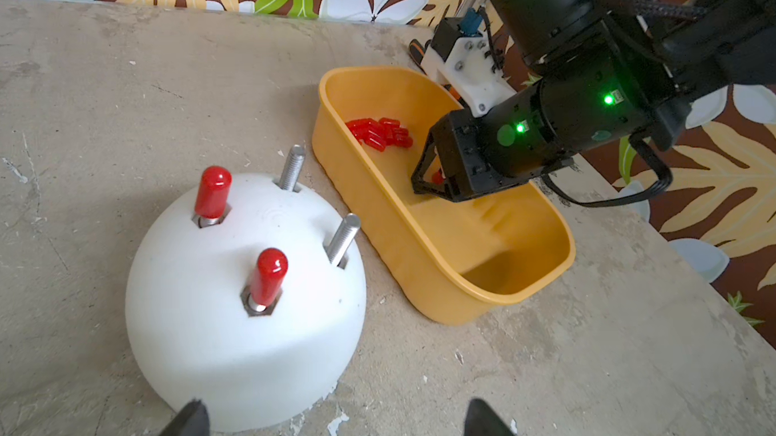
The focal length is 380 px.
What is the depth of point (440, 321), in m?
0.297
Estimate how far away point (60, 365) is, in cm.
20.6
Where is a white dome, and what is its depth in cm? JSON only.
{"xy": [240, 309], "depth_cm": 14.3}
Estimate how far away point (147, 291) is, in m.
0.154
